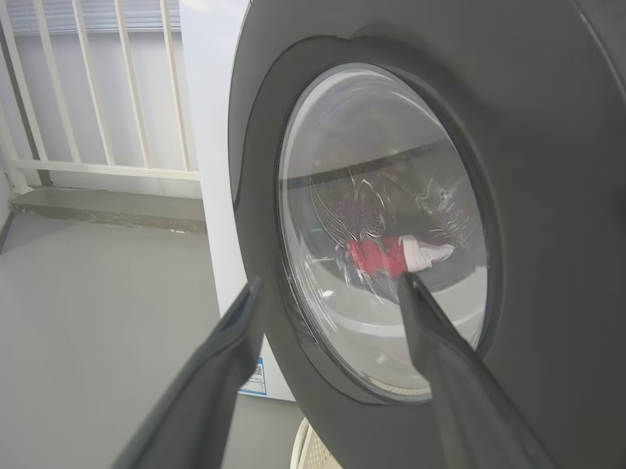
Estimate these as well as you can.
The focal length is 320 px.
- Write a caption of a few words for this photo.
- Gripper facing a front-loading washing machine
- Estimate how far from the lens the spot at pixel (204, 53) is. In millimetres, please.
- about 416 millimetres
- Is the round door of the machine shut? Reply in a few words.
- Yes, it looks shut.
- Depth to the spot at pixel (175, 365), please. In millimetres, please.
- about 780 millimetres
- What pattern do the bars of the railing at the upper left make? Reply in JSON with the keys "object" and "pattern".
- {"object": "railing", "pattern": "evenly spaced parallel bars"}
